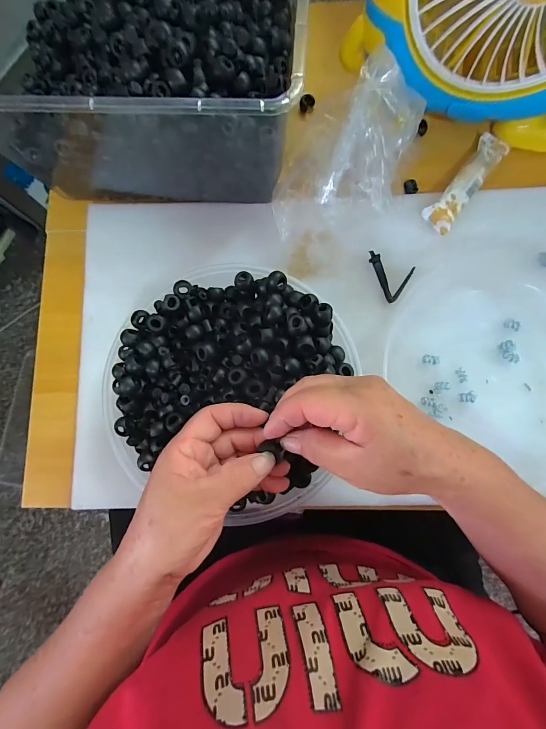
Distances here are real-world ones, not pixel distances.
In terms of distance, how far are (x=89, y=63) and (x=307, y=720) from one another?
1.707ft

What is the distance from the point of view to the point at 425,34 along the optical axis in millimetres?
311

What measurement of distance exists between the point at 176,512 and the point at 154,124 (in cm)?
29.5

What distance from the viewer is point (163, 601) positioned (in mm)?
225

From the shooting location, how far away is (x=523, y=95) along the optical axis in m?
0.348

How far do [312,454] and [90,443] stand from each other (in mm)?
251

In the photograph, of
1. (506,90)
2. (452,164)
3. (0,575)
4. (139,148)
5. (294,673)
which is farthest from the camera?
(0,575)

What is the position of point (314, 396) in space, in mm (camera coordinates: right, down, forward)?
(24, 18, 197)

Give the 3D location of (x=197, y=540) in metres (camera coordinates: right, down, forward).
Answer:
(-0.045, 0.104, 0.202)

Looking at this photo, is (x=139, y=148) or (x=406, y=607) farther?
(x=139, y=148)

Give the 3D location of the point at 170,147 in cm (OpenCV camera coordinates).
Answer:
(-8.9, -19.0, 29.9)

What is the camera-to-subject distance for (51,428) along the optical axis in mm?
382

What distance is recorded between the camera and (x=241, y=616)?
21.6 cm

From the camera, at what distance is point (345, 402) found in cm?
19.3

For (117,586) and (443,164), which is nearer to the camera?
(117,586)

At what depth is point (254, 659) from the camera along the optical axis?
0.191 meters

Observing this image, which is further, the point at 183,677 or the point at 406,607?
the point at 406,607

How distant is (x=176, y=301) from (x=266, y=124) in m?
0.167

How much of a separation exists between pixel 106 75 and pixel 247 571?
1.634 ft

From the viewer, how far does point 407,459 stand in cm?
19.1

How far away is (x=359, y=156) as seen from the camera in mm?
304

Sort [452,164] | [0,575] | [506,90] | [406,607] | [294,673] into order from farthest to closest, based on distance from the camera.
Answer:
[0,575] > [452,164] > [506,90] > [406,607] > [294,673]

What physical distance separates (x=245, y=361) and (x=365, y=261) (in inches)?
6.62
